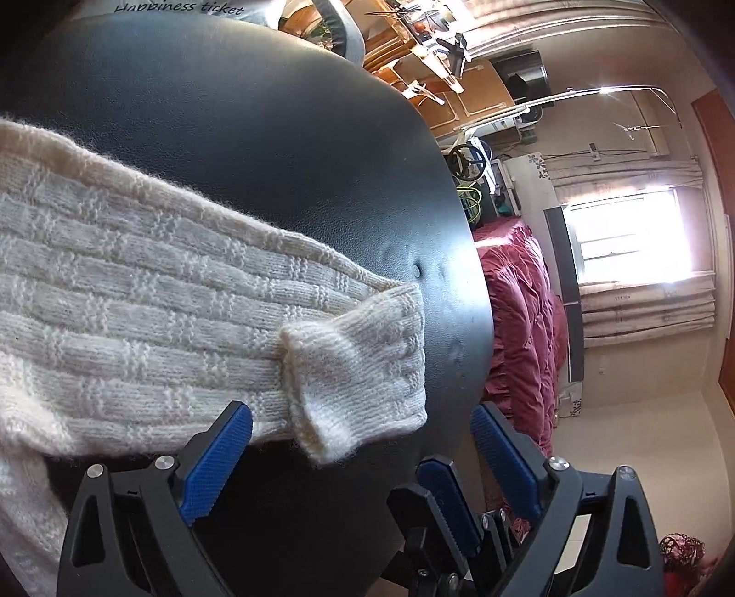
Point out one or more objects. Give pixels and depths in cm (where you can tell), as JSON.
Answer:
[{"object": "cream cable-knit woollen garment", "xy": [137, 331]}, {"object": "round black table", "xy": [239, 151], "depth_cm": 14.0}, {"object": "cream knit sleeve", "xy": [183, 317], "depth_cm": 10.5}]

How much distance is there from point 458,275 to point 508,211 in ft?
7.733

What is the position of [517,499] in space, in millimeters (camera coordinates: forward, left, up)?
(63, -47, -54)

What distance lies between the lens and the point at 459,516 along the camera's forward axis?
3.78 inches

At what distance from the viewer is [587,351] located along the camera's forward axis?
2.311m

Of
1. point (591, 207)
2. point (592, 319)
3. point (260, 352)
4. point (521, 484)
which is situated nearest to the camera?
point (521, 484)

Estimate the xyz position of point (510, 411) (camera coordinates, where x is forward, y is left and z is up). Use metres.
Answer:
(0.911, -0.553, -0.339)

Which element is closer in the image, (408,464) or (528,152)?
(408,464)

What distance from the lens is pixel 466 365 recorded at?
362 mm

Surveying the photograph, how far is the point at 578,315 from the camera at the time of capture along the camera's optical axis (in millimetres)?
2203

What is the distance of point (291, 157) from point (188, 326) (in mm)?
139

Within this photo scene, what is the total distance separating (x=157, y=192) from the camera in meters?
0.096

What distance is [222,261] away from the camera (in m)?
0.123

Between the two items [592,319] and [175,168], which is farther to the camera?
[592,319]

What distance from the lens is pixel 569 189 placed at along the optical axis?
1.885 m

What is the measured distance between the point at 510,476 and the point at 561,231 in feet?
9.388

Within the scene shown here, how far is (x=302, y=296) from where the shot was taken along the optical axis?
0.157m

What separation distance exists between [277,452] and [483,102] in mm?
2119
